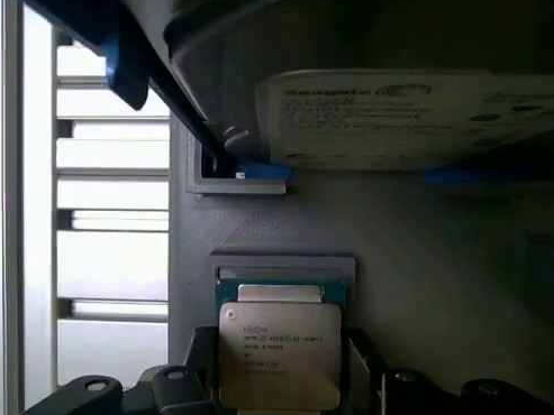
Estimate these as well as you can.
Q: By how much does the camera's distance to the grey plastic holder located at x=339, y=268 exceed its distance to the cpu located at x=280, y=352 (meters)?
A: 0.023
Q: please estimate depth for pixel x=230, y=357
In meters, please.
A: 0.145
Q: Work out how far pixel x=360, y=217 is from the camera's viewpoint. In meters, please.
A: 0.180
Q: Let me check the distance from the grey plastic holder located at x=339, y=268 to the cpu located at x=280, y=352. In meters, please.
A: 0.041
